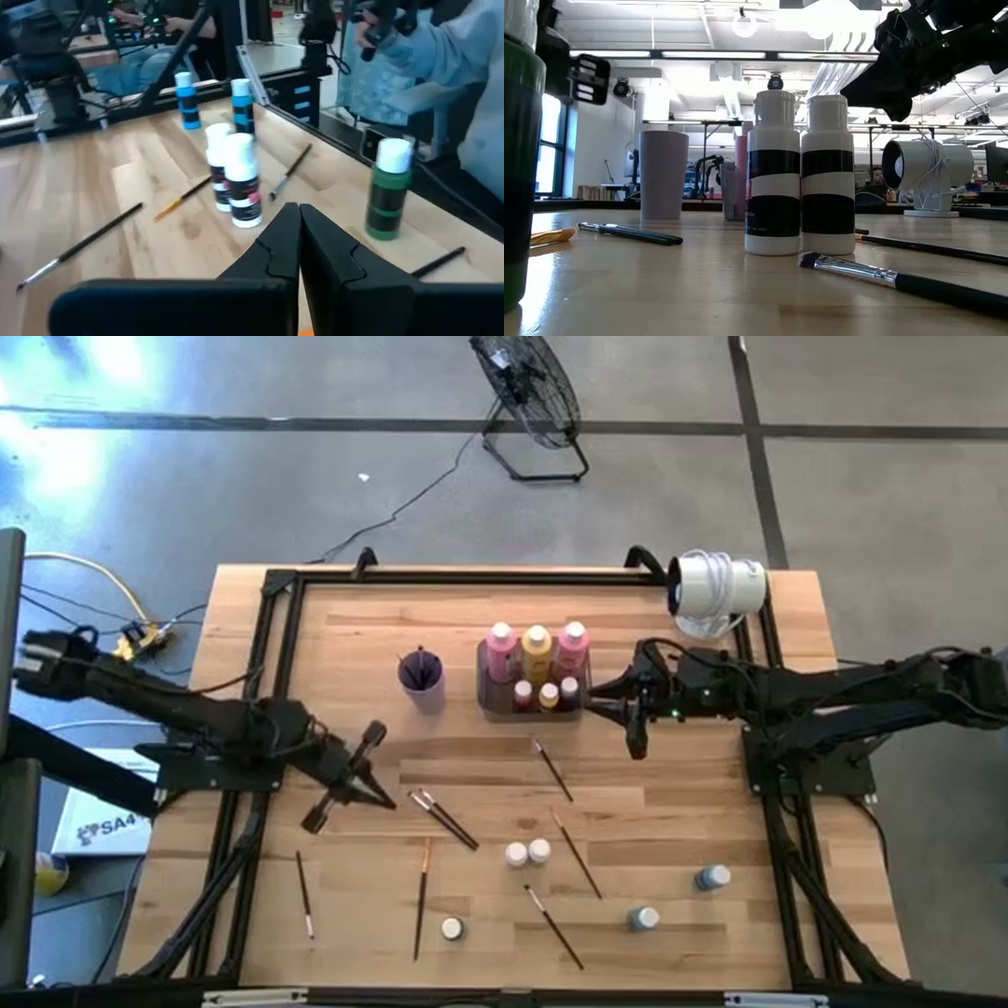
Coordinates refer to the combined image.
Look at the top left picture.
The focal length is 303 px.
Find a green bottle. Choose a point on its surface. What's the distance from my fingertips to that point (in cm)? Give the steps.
Where the fingertips would meet: at (299, 223), depth ≈ 11.0 cm
Green bottle: at (388, 188), depth ≈ 26.6 cm
Forward = object depth - fingertip depth = 26.6 - 11.0 = 15.6 cm
Right of the fingertips ≈ 9.3 cm
Down from the fingertips ≈ -0.4 cm
Distance = √(forward² + right² + down²) = √(15.6² + 9.3² + (-0.4)²) = 18.2 cm
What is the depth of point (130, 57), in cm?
203.3
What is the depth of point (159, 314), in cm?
3.5
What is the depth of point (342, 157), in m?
0.447
